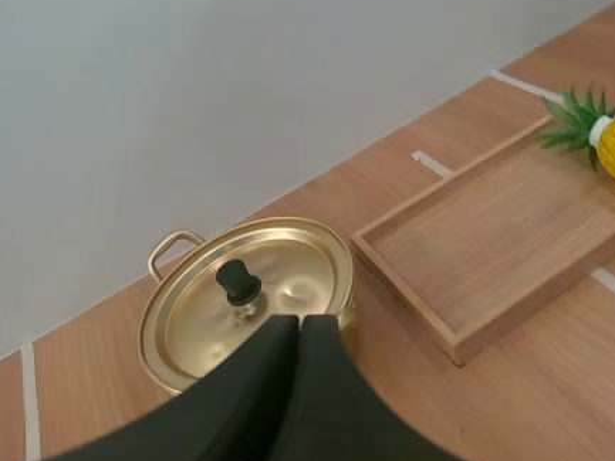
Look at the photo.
Input: Out of the surface at (x=608, y=148) and the surface at (x=614, y=6), which is closer in? Tell me briefly.
Output: Closer: the surface at (x=608, y=148)
Input: i need the depth for the surface at (x=242, y=274)
A rough figure will do. Tell me briefly.
Output: Roughly 40 centimetres from the viewpoint.
Input: camera to the surface at (x=230, y=17) distance pls
A rough figure will do. Tell me briefly.
Output: Somewhere near 51 centimetres.
